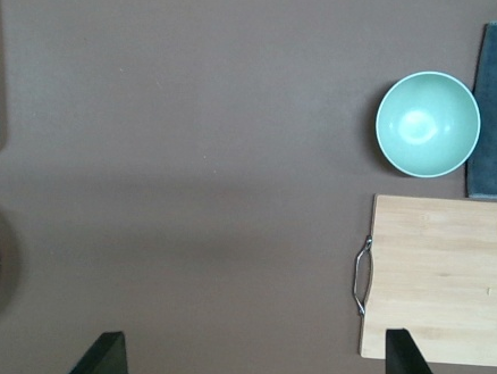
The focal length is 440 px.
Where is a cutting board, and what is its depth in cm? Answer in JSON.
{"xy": [448, 282], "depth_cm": 61.9}
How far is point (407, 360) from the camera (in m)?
0.124
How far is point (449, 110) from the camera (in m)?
0.582
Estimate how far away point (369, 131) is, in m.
0.607
